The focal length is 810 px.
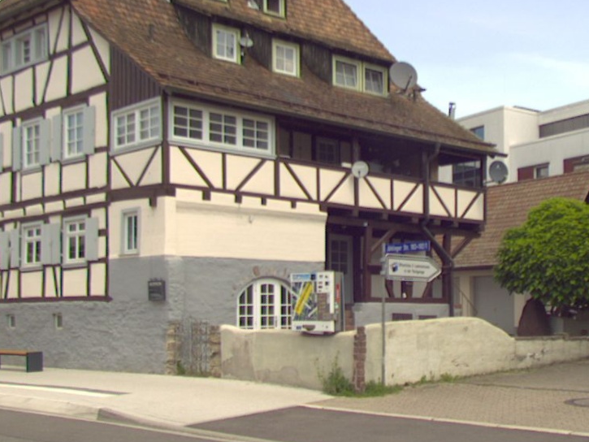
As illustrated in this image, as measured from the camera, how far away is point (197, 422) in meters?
11.2

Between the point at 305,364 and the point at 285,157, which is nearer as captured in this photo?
the point at 305,364

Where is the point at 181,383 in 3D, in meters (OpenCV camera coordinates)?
(-2.13, 3.00, 15.31)

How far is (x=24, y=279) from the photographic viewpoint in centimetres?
2122

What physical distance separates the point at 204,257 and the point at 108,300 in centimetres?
259

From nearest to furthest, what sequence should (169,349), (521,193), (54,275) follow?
(169,349)
(54,275)
(521,193)

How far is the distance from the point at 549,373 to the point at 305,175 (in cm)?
769

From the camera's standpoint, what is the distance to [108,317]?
61.6ft

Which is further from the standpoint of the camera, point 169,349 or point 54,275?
point 54,275

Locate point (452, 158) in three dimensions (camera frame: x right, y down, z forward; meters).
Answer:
(4.89, -1.84, 24.98)

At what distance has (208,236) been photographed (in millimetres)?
18247

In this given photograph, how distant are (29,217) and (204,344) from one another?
20.9 feet

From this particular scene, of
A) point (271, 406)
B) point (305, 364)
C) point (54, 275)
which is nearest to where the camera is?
point (271, 406)

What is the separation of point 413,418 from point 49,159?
516 inches

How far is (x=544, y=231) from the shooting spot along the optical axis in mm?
21523

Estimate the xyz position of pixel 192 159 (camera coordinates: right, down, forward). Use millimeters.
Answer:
(-2189, -1280, 18088)

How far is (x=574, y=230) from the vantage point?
2072 cm

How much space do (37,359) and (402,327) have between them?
935 cm

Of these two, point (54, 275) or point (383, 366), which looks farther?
point (54, 275)

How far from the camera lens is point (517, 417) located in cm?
1069

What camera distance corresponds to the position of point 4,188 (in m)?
22.1

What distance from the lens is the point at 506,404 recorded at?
38.5 ft

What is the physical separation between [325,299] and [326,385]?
145 centimetres
